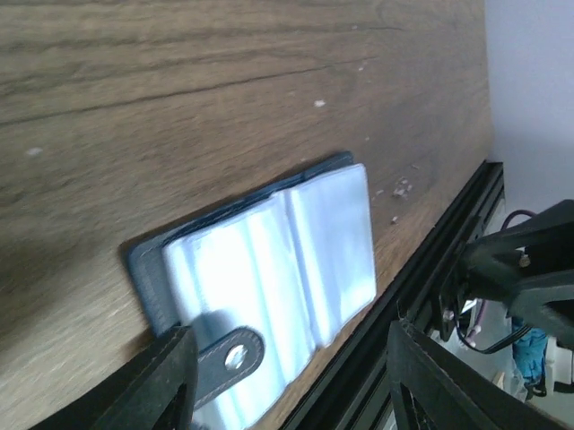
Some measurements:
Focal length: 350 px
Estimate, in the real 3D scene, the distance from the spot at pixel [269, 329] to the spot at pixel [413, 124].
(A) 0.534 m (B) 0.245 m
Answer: (B) 0.245 m
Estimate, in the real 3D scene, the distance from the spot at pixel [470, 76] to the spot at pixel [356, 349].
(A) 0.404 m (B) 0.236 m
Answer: (A) 0.404 m
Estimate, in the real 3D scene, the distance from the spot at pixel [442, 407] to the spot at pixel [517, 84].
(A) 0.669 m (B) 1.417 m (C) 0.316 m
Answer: (A) 0.669 m
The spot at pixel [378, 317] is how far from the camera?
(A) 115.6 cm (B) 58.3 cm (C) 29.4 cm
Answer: (C) 29.4 cm
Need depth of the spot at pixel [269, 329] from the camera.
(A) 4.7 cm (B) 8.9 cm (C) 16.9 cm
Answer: (C) 16.9 cm
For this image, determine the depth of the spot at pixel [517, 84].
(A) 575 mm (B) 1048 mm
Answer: (A) 575 mm
